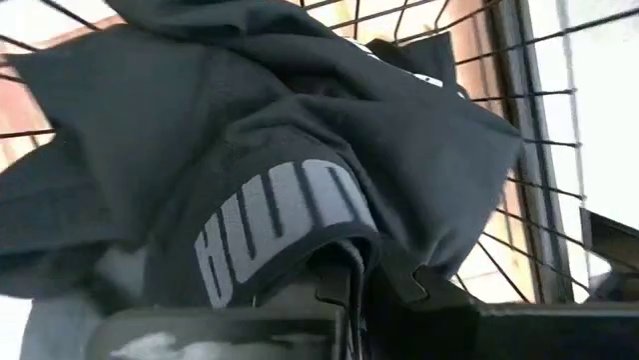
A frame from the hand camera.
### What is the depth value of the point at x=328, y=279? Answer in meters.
Approx. 0.068 m.

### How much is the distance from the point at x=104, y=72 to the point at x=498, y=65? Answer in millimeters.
Approx. 253 mm.

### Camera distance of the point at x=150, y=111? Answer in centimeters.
Approx. 18.8 cm.

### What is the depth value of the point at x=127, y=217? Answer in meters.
Approx. 0.195 m.

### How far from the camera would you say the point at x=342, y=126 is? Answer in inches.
Approx. 5.6 in.

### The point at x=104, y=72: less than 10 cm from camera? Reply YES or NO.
NO.

